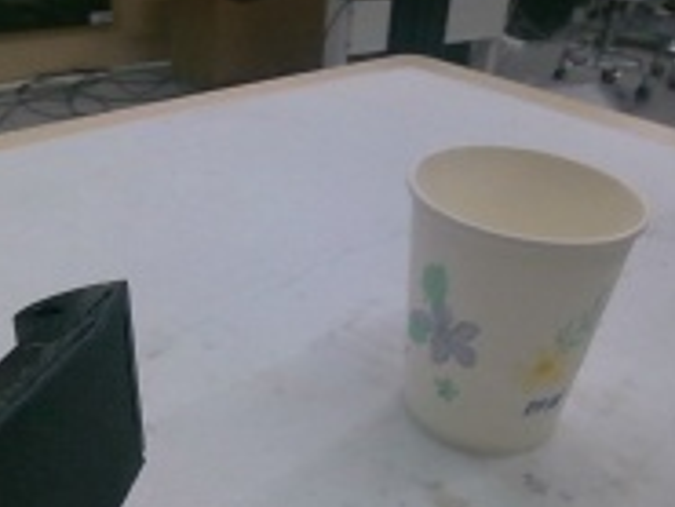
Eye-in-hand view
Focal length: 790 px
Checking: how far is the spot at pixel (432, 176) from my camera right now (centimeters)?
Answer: 24.6
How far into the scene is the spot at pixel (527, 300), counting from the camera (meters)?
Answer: 0.212
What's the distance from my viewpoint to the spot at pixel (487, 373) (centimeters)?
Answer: 23.1
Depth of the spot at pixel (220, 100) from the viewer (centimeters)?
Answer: 56.8
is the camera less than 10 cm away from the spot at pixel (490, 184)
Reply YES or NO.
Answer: NO
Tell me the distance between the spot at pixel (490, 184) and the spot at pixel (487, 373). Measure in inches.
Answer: 2.6
